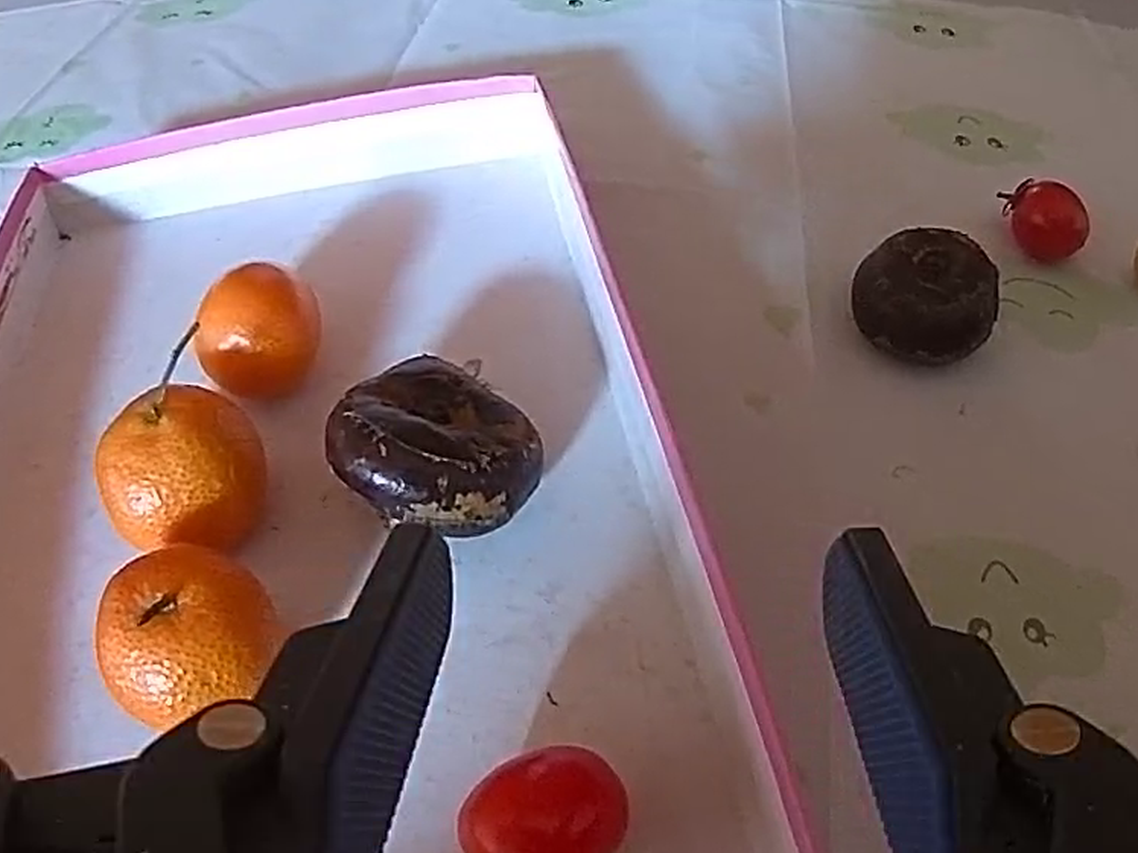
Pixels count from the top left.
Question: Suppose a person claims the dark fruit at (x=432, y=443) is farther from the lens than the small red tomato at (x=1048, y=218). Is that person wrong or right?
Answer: wrong

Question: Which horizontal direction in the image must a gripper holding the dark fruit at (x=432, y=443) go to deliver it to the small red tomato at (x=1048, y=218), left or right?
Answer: right

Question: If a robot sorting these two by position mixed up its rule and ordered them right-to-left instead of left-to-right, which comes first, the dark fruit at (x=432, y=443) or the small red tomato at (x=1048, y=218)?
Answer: the small red tomato

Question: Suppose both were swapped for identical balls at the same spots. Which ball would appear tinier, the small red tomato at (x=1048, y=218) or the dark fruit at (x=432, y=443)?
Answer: the small red tomato

